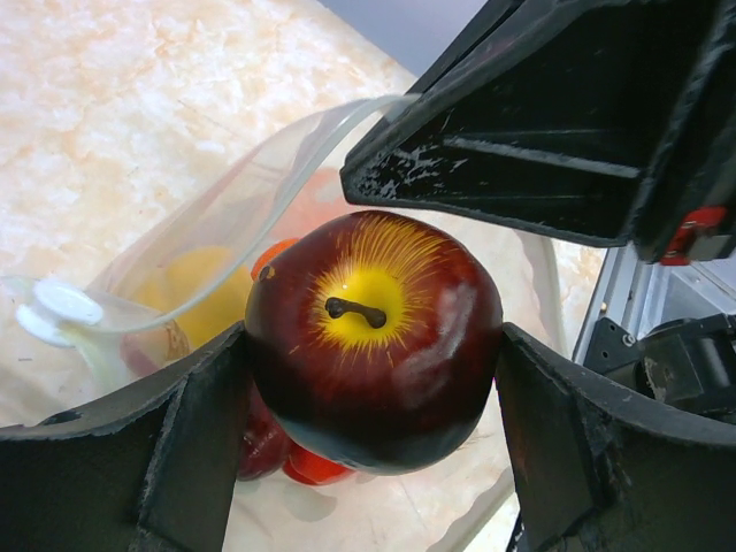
(1) What depth would a depth sensor at the camera report for the dark maroon apple located at <374, 316>?
A: 11.0cm
B: 22.3cm
Solution: A: 11.0cm
